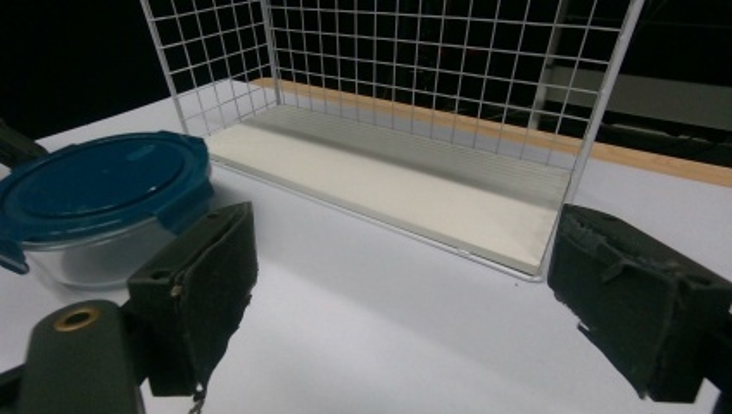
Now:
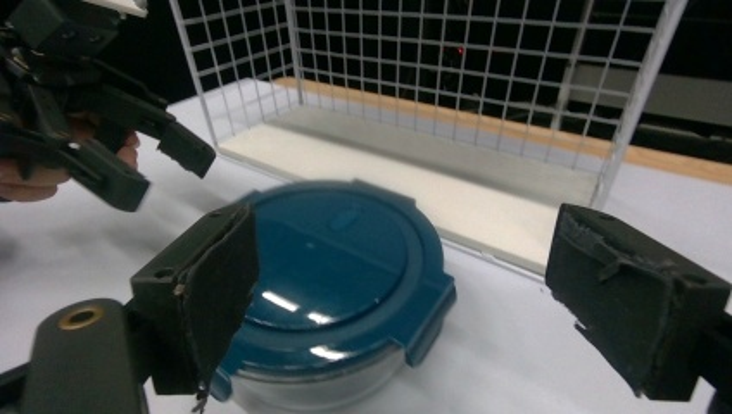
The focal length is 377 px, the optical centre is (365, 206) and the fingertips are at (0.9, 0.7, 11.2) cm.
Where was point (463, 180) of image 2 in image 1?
[439, 177]
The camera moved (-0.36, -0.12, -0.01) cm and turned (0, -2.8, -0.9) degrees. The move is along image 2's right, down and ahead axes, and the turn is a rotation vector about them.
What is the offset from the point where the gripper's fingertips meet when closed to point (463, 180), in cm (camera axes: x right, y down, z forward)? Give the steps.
In image 1: (439, 177)
Lens distortion: small
Without the rotation = (439, 177) rotated by (0, 2.8, 0.9) degrees = (459, 178)
Disparity in x = 459 - 463 = -4 px, too small to triangulate
Depth: about 36.5 cm
Right of the camera = (x - centre x) * depth / focal length = (463 - 365) * 36.5 / 377 = 9.5 cm
Down from the camera = (y - centre y) * depth / focal length = (180 - 206) * 36.5 / 377 = -2.5 cm
From the fingertips = (right, down, depth) - fingertips = (9.5, -2.5, 36.5) - (0.9, 0.7, 11.2) = (8.6, -3.2, 25.3) cm
If I closed now, would that point be between the fingertips? no
